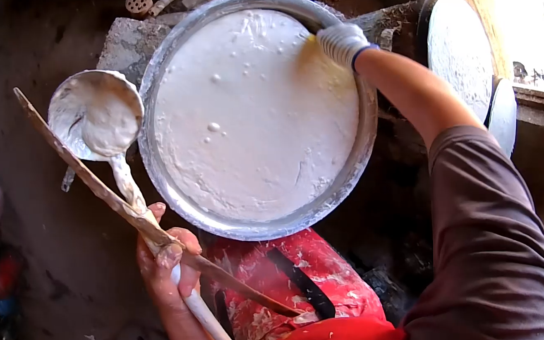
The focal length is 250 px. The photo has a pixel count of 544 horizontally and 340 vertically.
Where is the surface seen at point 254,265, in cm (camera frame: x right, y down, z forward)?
(-4.3, 23.5, 59.0)

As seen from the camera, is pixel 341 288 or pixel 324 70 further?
pixel 324 70

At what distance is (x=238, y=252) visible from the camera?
643mm

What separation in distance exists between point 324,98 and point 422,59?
0.238m

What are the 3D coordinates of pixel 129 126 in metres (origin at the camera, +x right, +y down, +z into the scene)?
(-0.134, -0.039, 0.209)

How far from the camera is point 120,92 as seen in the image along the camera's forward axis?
0.187 meters

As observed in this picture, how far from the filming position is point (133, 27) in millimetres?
532

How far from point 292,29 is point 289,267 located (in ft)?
1.630

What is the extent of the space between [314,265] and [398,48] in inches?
20.77

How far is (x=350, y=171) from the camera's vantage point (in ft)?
1.979

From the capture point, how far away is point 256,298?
27.2 centimetres

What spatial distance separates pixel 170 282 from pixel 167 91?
34.3 centimetres

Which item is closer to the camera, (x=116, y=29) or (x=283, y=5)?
(x=283, y=5)

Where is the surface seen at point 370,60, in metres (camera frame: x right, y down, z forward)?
(0.146, -0.160, 0.329)

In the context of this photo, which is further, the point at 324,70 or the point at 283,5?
the point at 324,70

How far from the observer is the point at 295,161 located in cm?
56.7

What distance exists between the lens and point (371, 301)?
435mm

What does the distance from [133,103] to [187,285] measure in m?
0.189

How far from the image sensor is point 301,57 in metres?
0.487

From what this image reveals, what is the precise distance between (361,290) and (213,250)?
422 mm

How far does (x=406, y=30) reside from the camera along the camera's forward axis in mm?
446
